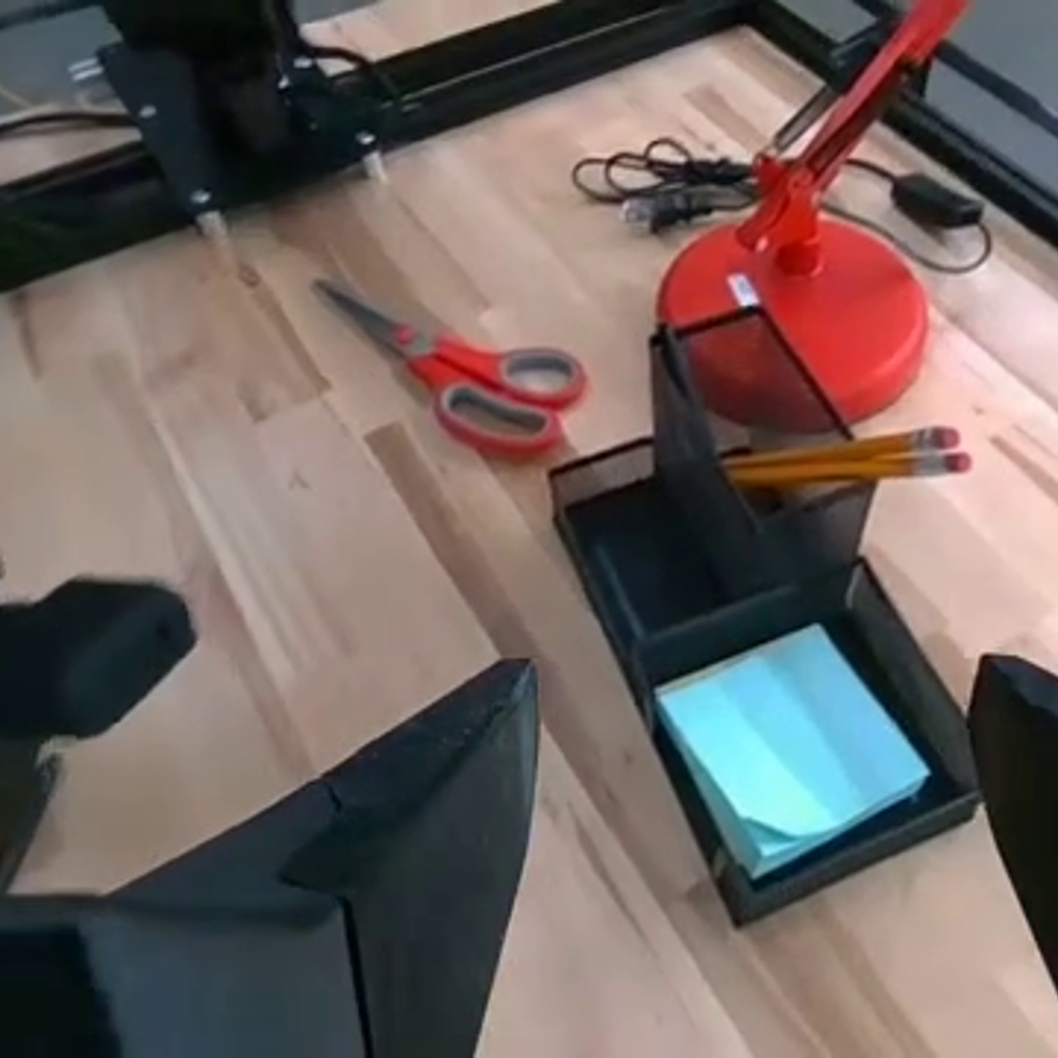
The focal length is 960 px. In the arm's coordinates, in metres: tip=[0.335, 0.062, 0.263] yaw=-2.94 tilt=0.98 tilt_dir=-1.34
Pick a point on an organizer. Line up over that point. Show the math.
Organizer: pixel (721, 562)
Spot straight below the gripper: (738, 1037)
Offset right in the image ≈ -0.001 m
Offset up in the image ≈ 0.177 m
Image right, in the arm's axes = (cos(yaw), sin(yaw)) = (cos(-2.94), sin(-2.94)) = (-0.980, -0.200)
Image up, in the arm's axes = (-sin(yaw), cos(yaw)) = (0.200, -0.980)
Move = offset right × image right + offset up × image up = -0.001 × (-0.980, -0.200) + 0.177 × (0.200, -0.980) = (0.036, -0.173) m
Target = tip + move = (0.335, 0.062) + (0.036, -0.173) = (0.371, -0.111) m
Distance to move = √(0.036² + (-0.173)²) = 0.177 m
Lined up before the move (within 0.02 m)? 0.177 ≥ 0.02, so no
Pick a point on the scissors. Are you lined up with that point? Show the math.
Scissors: pixel (504, 392)
Spot straight below the gripper: (738, 1037)
Offset right in the image ≈ -0.111 m
Offset up in the image ≈ 0.300 m
Image right, in the arm's axes = (cos(yaw), sin(yaw)) = (cos(-2.94), sin(-2.94)) = (-0.980, -0.200)
Image up, in the arm's axes = (-sin(yaw), cos(yaw)) = (0.200, -0.980)
Move = offset right × image right + offset up × image up = -0.111 × (-0.980, -0.200) + 0.300 × (0.200, -0.980) = (0.169, -0.272) m
Target = tip + move = (0.335, 0.062) + (0.169, -0.272) = (0.504, -0.210) m
Distance to move = √(0.169² + (-0.272)²) = 0.320 m
Lined up (within 0.02 m)? 0.320 ≥ 0.02, so no
